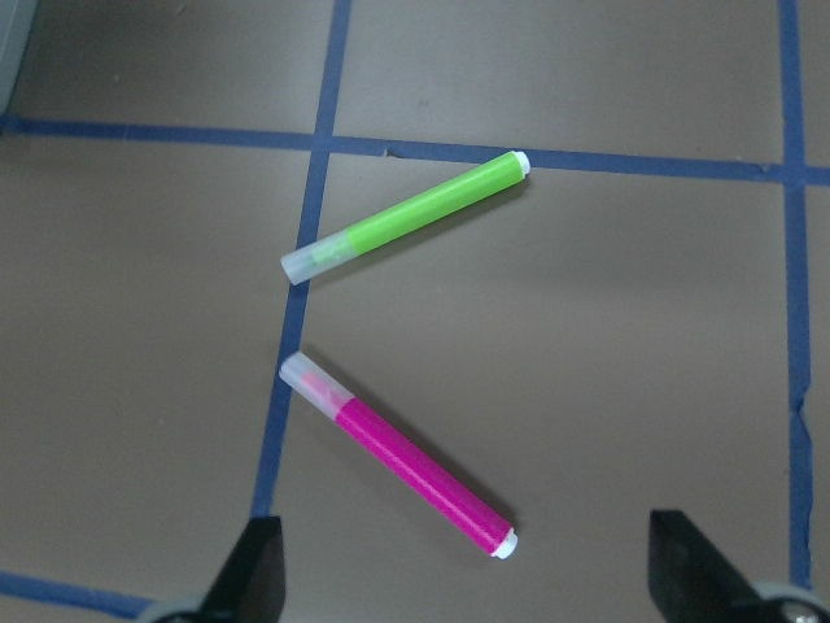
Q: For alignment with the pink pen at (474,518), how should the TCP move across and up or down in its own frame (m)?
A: The gripper should go 0.012 m to the right and 0.043 m down.
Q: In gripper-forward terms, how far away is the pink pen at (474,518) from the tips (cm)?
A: The pink pen at (474,518) is 9.7 cm ahead.
